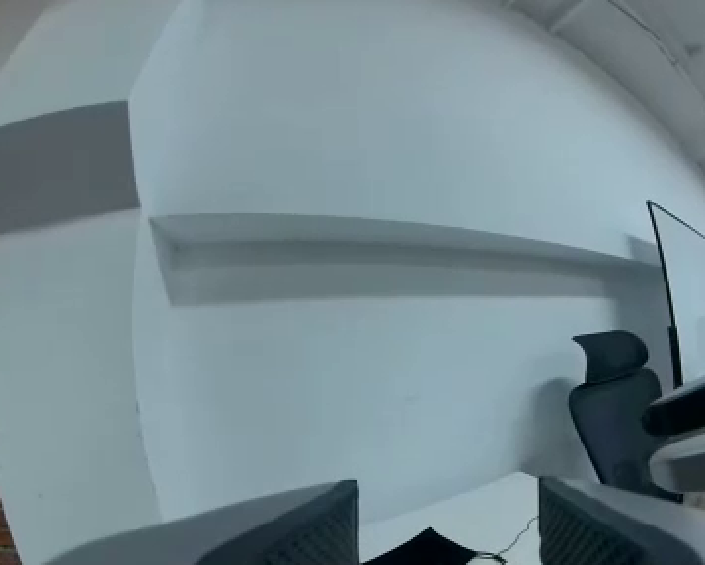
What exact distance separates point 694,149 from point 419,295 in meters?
3.715

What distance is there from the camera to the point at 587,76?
1350 millimetres

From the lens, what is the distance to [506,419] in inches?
30.68

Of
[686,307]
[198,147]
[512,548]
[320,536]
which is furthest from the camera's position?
[686,307]

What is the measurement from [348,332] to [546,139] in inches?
41.51

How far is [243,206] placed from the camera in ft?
2.139

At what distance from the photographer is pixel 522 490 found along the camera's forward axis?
1.819 feet

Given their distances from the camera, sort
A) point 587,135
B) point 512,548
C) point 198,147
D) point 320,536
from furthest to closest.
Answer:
point 587,135, point 198,147, point 512,548, point 320,536

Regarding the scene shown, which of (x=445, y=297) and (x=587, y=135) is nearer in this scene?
(x=445, y=297)

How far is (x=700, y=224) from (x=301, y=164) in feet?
9.794

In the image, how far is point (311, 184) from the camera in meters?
0.698

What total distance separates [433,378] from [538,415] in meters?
0.434

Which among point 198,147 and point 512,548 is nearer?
point 512,548

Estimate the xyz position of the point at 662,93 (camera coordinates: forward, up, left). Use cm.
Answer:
(144.3, 175.8, -231.3)

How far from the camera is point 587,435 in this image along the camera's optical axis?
54.8cm

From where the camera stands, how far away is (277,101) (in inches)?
29.59

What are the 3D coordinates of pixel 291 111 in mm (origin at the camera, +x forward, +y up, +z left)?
(750, 427, 169)

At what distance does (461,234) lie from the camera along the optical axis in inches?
31.16

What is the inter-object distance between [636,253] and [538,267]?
0.575 metres

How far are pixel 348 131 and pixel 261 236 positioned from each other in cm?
33.7

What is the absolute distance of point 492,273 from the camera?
36.25 inches

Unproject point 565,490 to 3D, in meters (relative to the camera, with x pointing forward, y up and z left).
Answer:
(0.056, -0.060, -0.058)

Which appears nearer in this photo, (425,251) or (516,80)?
(425,251)
